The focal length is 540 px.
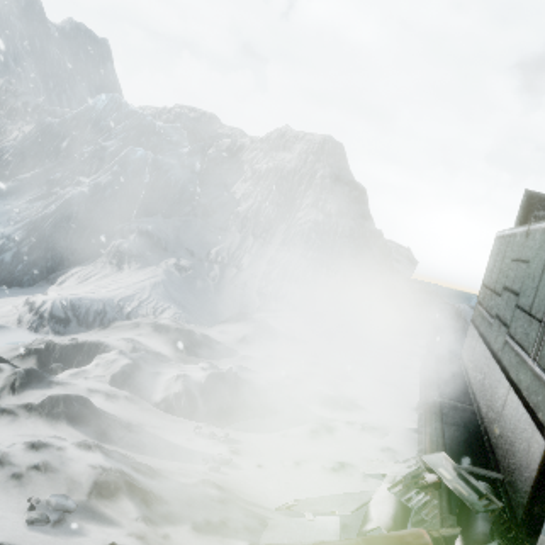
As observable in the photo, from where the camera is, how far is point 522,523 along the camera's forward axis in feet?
12.5

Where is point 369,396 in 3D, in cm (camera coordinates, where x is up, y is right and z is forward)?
(-184, 143, 769)

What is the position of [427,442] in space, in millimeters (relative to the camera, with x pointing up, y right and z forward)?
(-1966, 1778, 5855)

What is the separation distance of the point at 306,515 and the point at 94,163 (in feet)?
47.7

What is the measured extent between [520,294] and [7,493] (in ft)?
18.4

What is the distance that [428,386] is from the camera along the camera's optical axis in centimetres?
828

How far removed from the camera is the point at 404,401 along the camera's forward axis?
25.4ft

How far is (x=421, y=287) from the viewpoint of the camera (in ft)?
57.7

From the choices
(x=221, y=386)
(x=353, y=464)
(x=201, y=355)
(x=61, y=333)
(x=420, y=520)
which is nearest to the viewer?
(x=420, y=520)

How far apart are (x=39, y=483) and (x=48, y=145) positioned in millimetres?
15428

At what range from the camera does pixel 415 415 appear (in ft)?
23.5

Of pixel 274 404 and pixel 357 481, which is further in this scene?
pixel 274 404

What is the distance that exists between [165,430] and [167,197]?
11146 mm

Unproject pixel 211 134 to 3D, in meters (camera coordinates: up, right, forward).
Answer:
(4.75, -1.97, 21.19)

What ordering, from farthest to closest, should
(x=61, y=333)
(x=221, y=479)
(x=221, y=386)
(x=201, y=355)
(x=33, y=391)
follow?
(x=61, y=333) > (x=201, y=355) > (x=221, y=386) > (x=33, y=391) > (x=221, y=479)

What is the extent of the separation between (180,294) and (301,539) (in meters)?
9.68

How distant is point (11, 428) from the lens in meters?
4.73

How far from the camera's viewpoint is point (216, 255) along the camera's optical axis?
48.2ft

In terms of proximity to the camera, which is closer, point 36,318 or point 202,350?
point 202,350

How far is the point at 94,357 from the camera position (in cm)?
760

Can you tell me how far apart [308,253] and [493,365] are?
790cm

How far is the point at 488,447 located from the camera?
5.71 metres

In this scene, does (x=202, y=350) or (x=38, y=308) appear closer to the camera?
(x=202, y=350)
